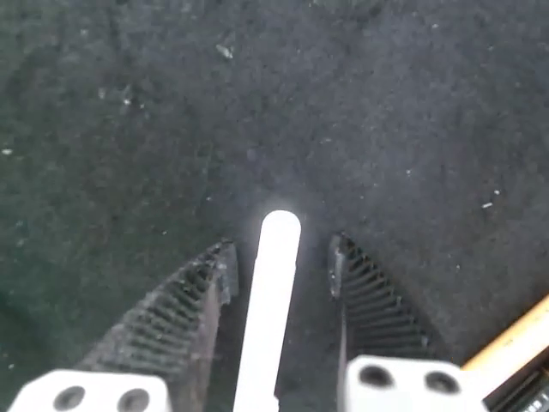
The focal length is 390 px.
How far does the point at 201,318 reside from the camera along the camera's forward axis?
3.77 inches

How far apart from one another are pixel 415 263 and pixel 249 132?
69mm

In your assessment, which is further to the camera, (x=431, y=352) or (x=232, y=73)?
(x=232, y=73)

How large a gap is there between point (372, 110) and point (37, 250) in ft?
0.36

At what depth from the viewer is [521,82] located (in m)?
0.12

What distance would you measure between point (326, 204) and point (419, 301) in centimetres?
4.8

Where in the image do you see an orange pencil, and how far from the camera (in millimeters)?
[506,344], 133 millimeters

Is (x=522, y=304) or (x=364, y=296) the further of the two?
(x=522, y=304)

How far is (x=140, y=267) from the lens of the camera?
124 mm

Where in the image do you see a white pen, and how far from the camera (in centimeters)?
(273, 293), 12.7 centimeters

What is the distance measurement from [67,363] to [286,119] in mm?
109

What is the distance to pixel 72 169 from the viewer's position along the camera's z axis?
115 millimetres

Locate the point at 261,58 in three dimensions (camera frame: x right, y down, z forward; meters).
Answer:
(-0.002, -0.040, 0.111)

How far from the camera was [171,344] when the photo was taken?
8.8cm

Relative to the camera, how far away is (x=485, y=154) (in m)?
0.12

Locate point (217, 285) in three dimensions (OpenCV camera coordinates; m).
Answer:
(-0.015, 0.024, 0.111)

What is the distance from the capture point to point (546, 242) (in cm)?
13.0

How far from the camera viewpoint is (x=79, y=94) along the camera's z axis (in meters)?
0.11

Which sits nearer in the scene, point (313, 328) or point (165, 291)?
point (165, 291)
